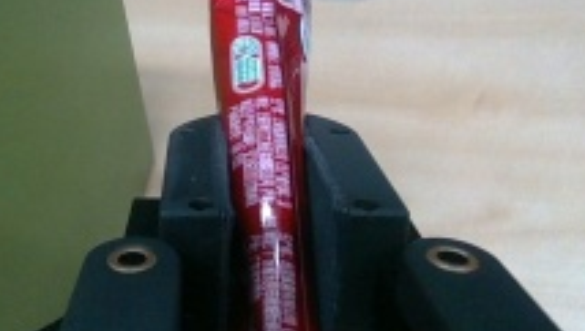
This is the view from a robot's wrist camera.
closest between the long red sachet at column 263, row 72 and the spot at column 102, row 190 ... The long red sachet at column 263, row 72.
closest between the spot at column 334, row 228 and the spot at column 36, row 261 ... The spot at column 334, row 228.
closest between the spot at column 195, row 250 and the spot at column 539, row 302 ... The spot at column 195, row 250.
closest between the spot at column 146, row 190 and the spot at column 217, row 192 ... The spot at column 217, row 192.
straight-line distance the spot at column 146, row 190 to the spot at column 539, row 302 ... 0.139 m.
